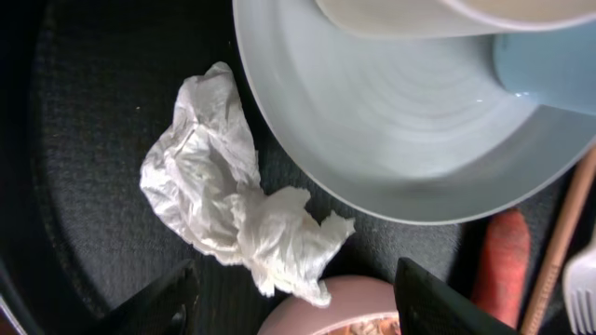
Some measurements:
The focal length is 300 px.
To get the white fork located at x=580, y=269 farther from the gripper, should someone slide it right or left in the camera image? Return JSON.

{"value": "right"}

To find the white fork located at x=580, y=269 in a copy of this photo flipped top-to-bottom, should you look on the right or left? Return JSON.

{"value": "right"}

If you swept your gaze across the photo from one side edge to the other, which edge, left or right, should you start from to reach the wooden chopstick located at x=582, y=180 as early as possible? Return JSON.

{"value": "right"}

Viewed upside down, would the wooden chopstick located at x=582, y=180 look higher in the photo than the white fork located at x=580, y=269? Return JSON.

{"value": "no"}

